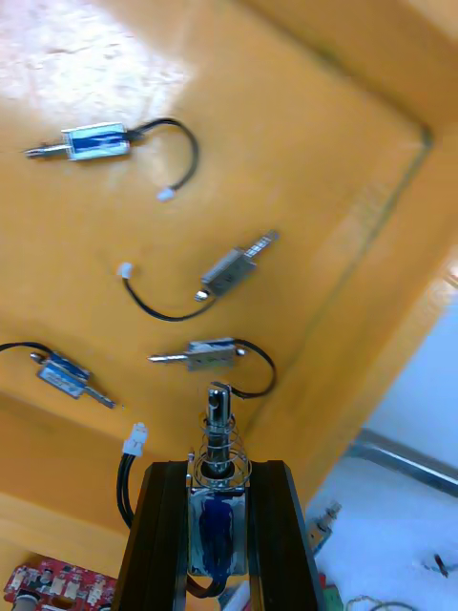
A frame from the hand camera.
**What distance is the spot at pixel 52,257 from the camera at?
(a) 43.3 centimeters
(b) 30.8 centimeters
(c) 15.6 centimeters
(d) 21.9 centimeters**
(d) 21.9 centimeters

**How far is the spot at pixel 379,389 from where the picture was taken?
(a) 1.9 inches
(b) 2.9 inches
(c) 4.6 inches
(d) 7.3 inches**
(d) 7.3 inches

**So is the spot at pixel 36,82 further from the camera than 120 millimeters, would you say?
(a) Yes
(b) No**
(a) Yes

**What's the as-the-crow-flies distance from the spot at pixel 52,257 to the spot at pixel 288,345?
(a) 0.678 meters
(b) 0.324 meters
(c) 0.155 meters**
(c) 0.155 meters

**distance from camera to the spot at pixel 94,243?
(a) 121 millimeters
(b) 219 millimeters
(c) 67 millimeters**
(b) 219 millimeters

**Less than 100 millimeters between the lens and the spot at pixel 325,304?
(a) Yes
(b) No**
(b) No

